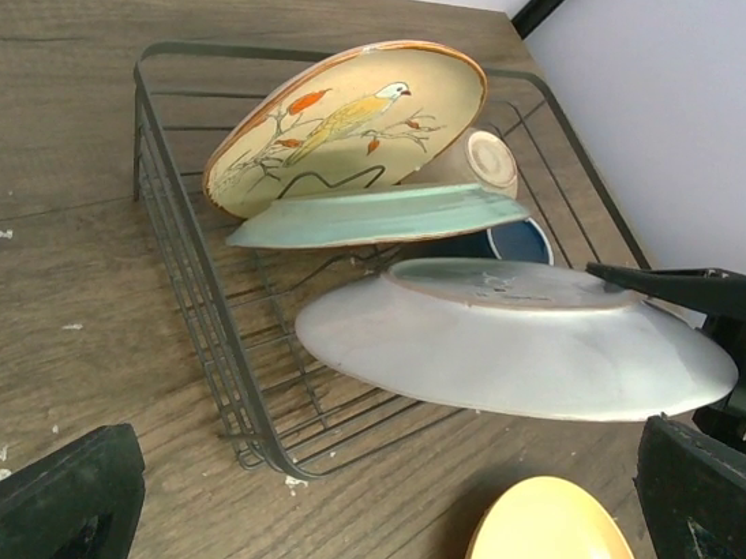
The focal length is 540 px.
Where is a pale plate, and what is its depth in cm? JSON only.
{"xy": [503, 337], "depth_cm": 20.4}
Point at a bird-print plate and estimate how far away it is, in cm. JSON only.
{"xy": [373, 112], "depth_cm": 35.9}
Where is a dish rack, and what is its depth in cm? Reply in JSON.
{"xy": [296, 416], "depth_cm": 36.9}
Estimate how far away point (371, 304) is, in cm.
23.8
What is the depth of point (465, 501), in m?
0.415
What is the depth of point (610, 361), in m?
0.195
